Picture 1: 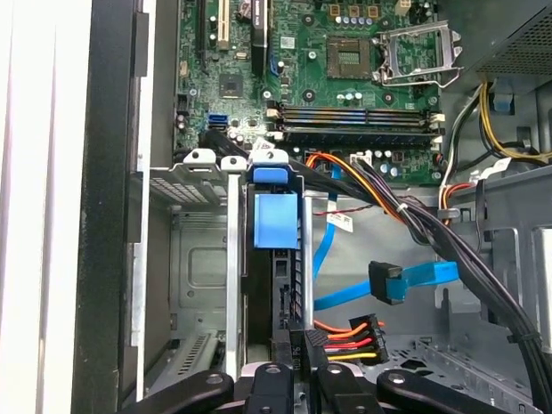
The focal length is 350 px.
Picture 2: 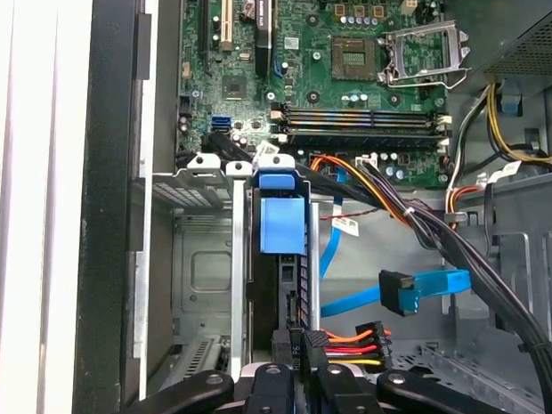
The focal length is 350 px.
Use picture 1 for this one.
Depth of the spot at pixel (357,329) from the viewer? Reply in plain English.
Approximately 7.0 in.
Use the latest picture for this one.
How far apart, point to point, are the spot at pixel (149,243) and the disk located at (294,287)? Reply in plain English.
Best guess: 2.7 in.
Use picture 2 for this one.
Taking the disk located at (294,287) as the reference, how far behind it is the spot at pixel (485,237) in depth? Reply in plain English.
The gap is 3.2 in.
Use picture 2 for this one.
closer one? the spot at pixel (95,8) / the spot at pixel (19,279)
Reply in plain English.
The spot at pixel (95,8), by the look of it.
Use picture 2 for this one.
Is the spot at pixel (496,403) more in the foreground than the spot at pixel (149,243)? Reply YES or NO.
NO
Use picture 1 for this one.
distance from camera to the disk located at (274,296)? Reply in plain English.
It's roughly 6.8 in from the lens.
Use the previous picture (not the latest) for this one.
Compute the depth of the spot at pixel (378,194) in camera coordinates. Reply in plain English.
10.3 in, roughly.
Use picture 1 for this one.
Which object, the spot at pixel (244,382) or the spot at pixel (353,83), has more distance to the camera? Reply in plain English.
Looks like the spot at pixel (353,83).
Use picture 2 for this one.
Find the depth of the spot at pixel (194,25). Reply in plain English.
Maybe 12.6 in.
